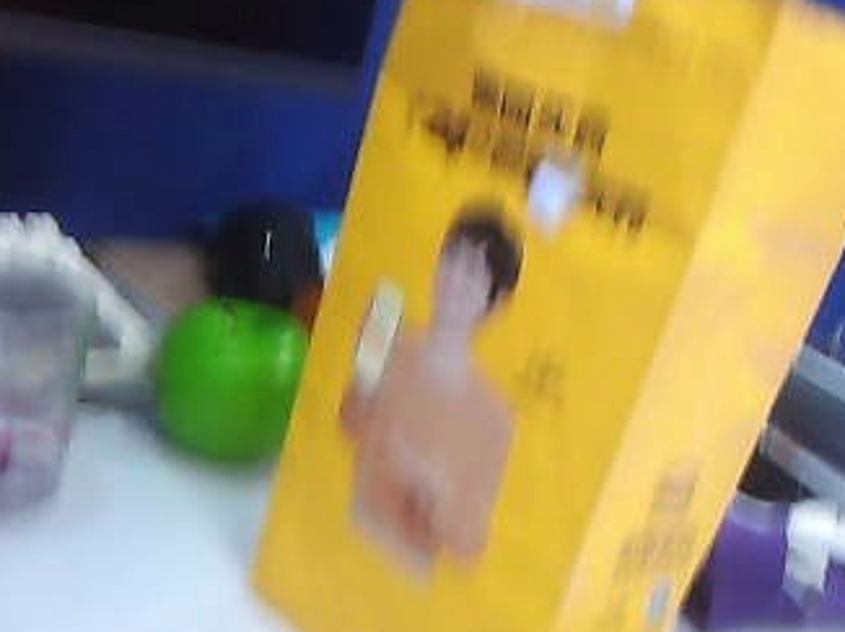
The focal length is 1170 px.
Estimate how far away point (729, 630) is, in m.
0.564
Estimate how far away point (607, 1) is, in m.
0.356
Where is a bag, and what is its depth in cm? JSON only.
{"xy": [566, 330], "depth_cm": 37.4}
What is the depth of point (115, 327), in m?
0.602
